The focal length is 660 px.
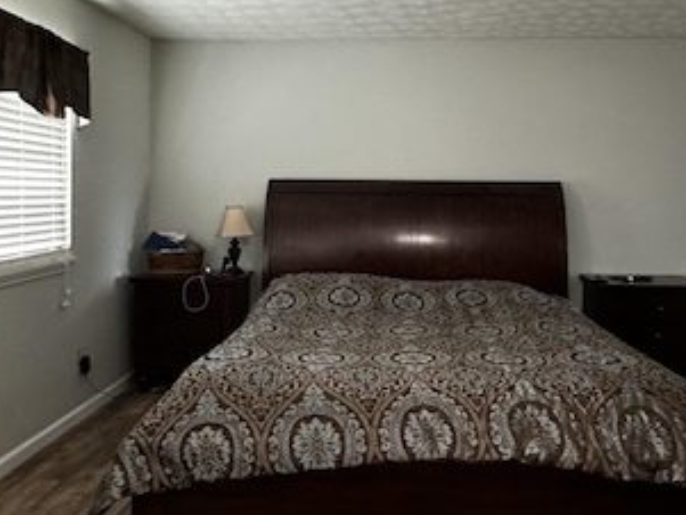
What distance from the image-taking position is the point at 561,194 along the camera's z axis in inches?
170

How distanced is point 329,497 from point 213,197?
110 inches

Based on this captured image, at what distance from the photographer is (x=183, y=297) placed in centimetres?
425

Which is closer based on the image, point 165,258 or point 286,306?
point 286,306

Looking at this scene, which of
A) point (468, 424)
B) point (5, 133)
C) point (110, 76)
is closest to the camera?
point (468, 424)

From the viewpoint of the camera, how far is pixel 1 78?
112 inches

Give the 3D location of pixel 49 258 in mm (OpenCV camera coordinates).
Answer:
(-1488, -10, 3460)

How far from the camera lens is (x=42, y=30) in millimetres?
3151

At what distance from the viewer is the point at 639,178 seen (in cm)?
440

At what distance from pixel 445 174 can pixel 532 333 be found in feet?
5.69

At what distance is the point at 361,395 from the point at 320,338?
661 millimetres

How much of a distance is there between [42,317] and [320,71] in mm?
2324

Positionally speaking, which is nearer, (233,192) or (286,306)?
(286,306)

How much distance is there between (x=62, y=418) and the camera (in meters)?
3.70

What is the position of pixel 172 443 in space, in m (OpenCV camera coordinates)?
(-0.56, 0.60, 2.28)

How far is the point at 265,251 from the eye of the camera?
442cm

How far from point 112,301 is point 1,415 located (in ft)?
3.92

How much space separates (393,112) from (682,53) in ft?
6.53

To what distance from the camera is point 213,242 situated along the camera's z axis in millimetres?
4737

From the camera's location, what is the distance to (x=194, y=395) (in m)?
2.34

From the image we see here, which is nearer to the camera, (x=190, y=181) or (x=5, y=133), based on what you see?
(x=5, y=133)

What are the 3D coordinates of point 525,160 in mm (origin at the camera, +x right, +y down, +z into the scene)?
(1244, -669, 4418)

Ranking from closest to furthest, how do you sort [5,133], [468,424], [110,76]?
[468,424], [5,133], [110,76]
